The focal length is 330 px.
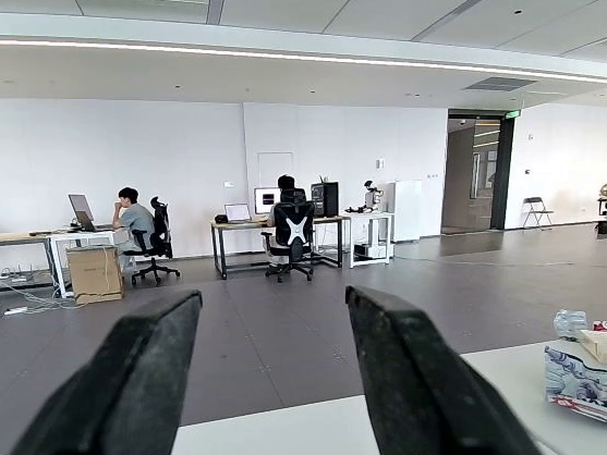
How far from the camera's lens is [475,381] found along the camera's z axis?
6.0 centimetres

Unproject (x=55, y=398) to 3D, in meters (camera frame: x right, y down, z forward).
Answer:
(-0.044, 0.030, 0.054)

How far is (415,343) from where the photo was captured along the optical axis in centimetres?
6.5

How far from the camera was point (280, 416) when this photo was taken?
1.329ft

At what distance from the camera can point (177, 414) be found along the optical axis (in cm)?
7.4

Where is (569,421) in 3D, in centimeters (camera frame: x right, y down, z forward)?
(31.6, 23.1, 38.7)

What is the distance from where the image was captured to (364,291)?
9.1cm

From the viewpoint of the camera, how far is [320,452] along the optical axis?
13.73 inches

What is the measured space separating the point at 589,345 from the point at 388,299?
661mm

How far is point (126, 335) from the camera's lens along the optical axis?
6.4 centimetres

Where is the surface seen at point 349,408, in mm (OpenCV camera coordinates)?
(61, 239, 419)

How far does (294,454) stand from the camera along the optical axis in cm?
34.6

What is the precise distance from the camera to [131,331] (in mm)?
65
